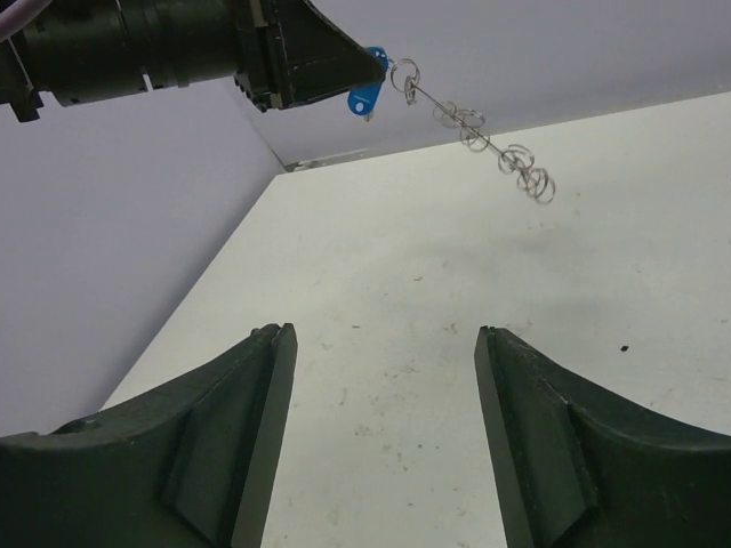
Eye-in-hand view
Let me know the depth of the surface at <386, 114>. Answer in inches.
about 33.4 inches

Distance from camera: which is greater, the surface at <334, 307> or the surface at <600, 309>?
the surface at <334, 307>

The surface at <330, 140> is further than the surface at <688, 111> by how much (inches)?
about 15.5 inches

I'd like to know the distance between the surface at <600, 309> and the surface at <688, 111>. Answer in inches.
about 12.0 inches

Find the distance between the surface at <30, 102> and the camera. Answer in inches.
about 10.4 inches

